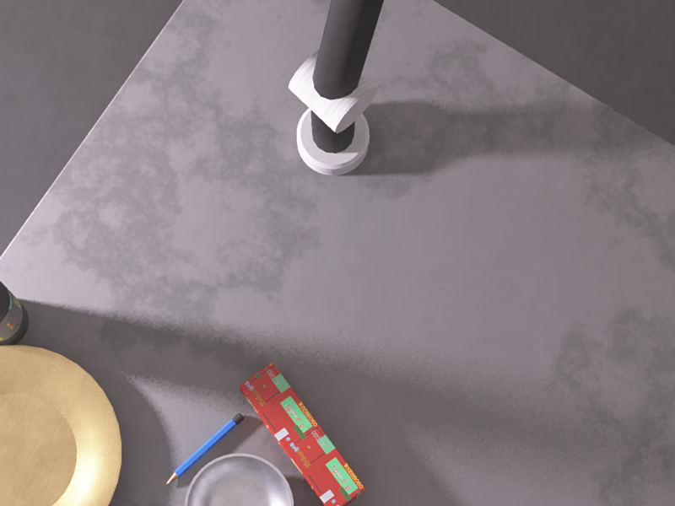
Say the depth of the pencil at (x=207, y=447). Reply in plain English.
The camera is 1.90m from the pencil at (x=207, y=447).
What distance separates point (x=180, y=261) from the camera? Reply in plain English.
1.95m from the camera.
what's the real distance the box at (x=302, y=438) to point (x=71, y=163)
Reply in plain English.
0.43m or so.
What distance is the box at (x=302, y=438) from the camera at? Reply in plain English.
The box at (x=302, y=438) sits about 1.87m away.
Is point (x=375, y=48) nearer than 4m to the camera or not?
yes
What is the depth value of point (x=307, y=36)? Reply in plain English.
2.02m or so.
In this picture, how far from the camera is point (x=91, y=150)? Reply in plain English.
About 1.98m from the camera.
Find the real distance, not the image one, between the pencil at (x=207, y=447) and point (x=180, y=261). Reply in plain English.
The distance is about 0.22m.
